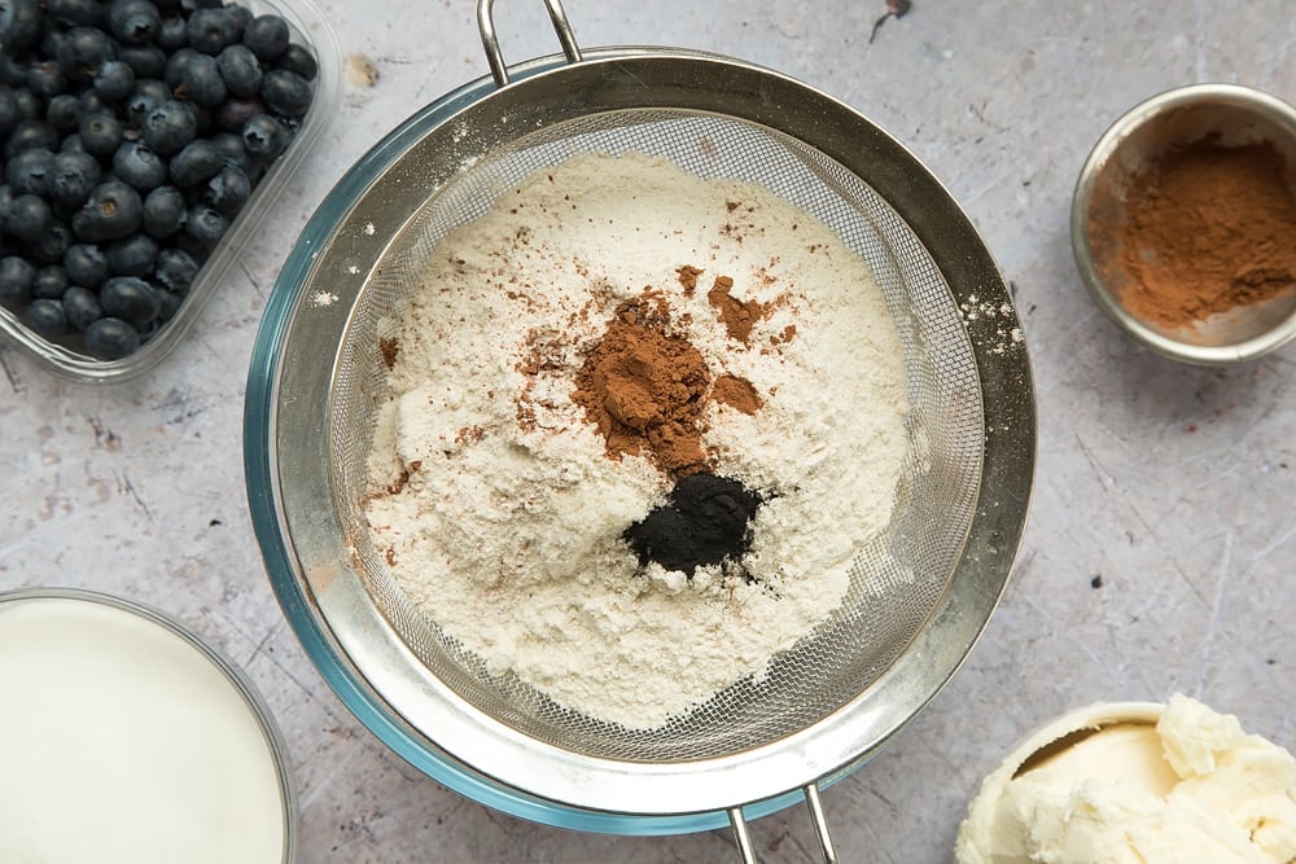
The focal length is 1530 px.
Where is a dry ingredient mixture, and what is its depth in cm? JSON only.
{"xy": [634, 434], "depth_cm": 40.7}
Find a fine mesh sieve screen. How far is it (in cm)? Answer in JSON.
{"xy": [878, 565], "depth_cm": 44.3}
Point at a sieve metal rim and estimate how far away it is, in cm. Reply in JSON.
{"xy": [342, 592], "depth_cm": 41.8}
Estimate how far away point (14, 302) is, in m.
0.446
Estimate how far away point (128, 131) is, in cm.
44.6
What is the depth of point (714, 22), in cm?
46.7
